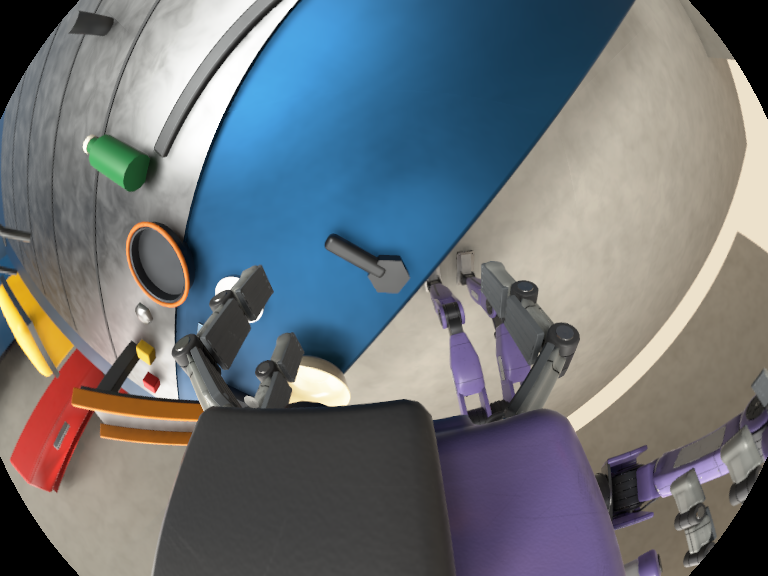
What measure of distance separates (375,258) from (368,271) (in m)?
0.019

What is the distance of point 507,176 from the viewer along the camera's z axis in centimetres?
28.1

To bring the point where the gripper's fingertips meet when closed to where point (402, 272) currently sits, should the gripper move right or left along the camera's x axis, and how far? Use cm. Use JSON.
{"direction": "right", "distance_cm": 2.7}

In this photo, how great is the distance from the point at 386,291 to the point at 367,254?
59 mm

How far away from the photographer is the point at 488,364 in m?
1.828

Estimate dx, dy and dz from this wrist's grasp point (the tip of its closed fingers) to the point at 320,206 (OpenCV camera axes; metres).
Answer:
(-0.076, -0.107, 0.144)

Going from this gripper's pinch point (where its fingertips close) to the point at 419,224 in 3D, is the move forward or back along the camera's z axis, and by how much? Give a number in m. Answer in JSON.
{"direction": "forward", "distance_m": 0.161}

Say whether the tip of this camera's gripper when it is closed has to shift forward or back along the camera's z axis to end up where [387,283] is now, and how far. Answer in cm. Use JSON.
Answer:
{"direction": "forward", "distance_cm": 18.3}

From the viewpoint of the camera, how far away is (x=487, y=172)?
0.279m

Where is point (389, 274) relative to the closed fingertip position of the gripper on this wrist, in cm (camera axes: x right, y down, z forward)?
(1.0, -2.2, 17.6)

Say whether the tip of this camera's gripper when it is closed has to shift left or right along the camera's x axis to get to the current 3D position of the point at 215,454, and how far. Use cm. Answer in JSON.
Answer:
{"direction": "left", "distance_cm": 1.6}

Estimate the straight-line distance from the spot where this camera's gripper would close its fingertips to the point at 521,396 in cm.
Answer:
10.3

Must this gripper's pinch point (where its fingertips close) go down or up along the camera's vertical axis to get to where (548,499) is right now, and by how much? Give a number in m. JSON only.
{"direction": "down", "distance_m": 0.027}

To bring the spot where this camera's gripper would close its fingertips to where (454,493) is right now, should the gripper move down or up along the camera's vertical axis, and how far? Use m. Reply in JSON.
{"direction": "down", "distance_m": 0.027}

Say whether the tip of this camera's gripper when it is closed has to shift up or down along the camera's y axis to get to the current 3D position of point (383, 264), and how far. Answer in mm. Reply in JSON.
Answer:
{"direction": "up", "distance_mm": 35}

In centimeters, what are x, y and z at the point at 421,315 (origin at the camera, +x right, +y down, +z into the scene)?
(23.0, 16.9, 153.5)

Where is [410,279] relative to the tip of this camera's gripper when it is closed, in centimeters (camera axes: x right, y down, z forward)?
(4.1, -1.7, 20.4)

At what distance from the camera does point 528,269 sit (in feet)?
4.543

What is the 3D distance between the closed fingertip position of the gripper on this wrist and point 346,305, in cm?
23.1

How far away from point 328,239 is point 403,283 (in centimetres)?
11.4
